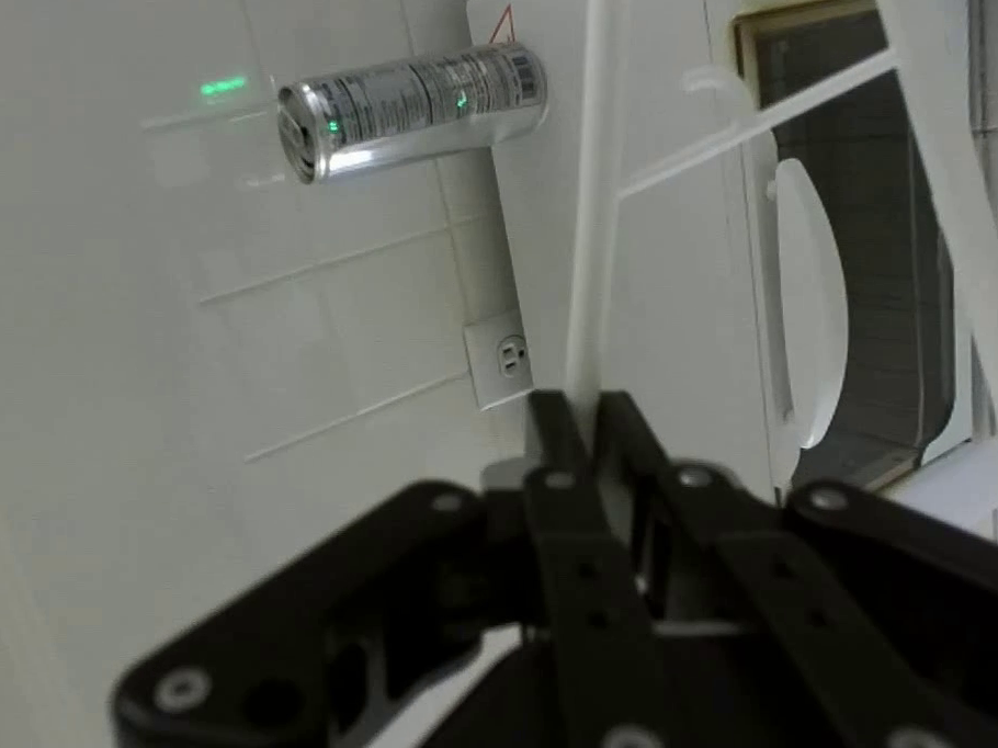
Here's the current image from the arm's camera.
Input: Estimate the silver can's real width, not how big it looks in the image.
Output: 57 mm
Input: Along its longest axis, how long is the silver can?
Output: 164 mm
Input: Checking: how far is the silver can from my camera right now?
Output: 453 mm
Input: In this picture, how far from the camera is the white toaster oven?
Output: 452 mm
